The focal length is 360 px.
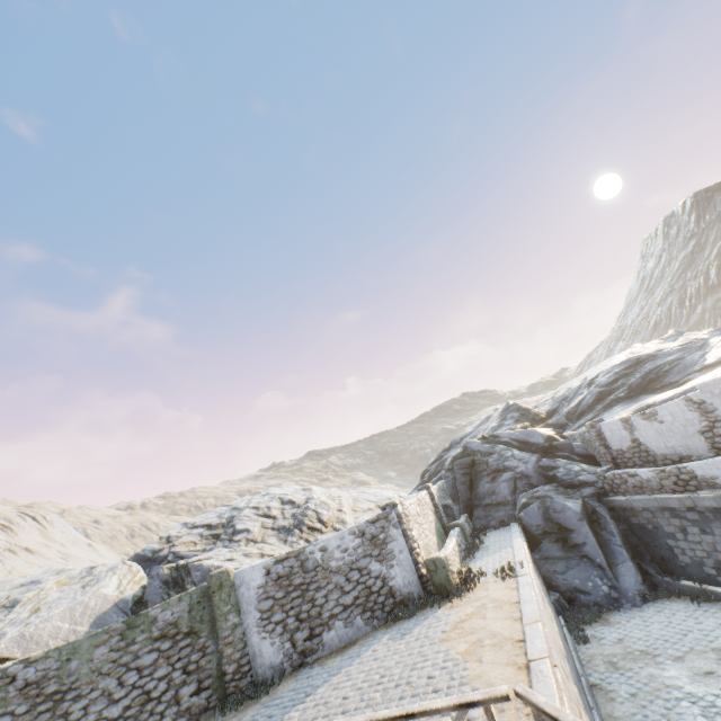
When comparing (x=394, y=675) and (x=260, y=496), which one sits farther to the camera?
(x=260, y=496)

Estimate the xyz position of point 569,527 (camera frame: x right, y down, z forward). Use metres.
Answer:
(9.20, 7.37, 15.88)

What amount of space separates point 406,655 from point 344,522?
428 inches

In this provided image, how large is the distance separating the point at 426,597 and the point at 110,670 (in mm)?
9043

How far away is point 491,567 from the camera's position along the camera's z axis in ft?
41.8

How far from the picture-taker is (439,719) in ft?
19.6

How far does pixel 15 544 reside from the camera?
41.9 meters

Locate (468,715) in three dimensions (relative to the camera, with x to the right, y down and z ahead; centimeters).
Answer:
(173, 571, 579)

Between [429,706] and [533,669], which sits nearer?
[429,706]

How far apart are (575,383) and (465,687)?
29.3m

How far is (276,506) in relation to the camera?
839 inches

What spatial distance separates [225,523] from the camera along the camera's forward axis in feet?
67.3

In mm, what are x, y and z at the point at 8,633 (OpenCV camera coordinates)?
(-10658, 8271, 10914)

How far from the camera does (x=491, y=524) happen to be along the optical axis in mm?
19188

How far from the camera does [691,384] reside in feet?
65.4

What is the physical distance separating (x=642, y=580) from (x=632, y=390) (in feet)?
48.2

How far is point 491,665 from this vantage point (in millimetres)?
6910

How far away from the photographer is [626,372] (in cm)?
2616

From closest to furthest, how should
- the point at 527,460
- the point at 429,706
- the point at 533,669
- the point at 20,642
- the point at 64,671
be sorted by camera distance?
the point at 429,706
the point at 533,669
the point at 64,671
the point at 20,642
the point at 527,460

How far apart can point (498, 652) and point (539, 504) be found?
1119 cm

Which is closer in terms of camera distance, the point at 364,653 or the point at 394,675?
the point at 394,675

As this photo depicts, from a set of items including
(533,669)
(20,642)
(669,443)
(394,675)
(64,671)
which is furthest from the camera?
(669,443)

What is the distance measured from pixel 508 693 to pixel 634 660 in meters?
10.7
